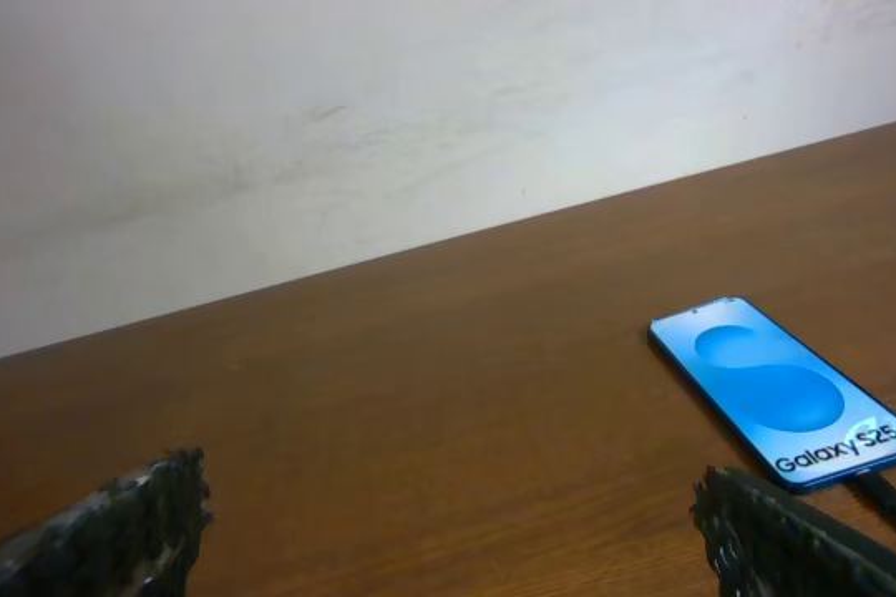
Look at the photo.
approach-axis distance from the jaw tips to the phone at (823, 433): 0.151 metres
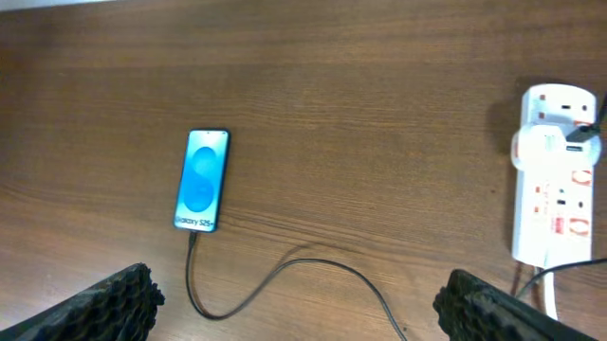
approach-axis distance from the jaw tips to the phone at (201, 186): 0.347 metres
